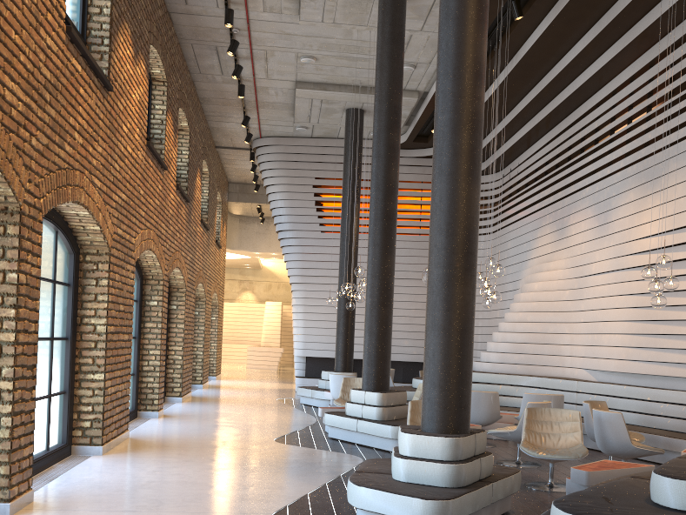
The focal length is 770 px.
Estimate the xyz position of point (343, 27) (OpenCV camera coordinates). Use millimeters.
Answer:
(8, -3391, 11877)

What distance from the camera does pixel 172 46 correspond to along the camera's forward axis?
12524mm

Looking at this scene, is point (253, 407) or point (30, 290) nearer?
point (30, 290)

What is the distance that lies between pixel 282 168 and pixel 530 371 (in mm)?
8729

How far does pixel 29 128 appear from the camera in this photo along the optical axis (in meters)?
5.82

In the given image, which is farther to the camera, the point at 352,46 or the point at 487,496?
the point at 352,46

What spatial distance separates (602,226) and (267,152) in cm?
964

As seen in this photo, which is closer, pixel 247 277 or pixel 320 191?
pixel 320 191

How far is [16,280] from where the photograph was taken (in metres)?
5.58

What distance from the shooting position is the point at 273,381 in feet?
75.0

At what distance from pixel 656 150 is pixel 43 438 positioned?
803 centimetres

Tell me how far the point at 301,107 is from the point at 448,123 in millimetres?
10447

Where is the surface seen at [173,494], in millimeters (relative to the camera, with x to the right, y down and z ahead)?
(-1438, 2001, 6355)

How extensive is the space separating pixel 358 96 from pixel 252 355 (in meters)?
17.9

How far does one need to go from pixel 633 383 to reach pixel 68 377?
24.1 feet

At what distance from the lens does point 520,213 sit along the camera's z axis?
15.6 metres

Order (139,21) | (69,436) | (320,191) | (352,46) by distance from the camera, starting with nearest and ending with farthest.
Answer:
(69,436) < (139,21) < (352,46) < (320,191)

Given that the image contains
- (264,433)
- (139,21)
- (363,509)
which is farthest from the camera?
(264,433)

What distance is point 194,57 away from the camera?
547 inches

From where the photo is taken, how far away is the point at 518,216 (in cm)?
1566

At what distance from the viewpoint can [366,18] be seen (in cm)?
1152

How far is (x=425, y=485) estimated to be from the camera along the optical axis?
5350 millimetres

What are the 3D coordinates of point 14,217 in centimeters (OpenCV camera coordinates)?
(-235, -27, 563)
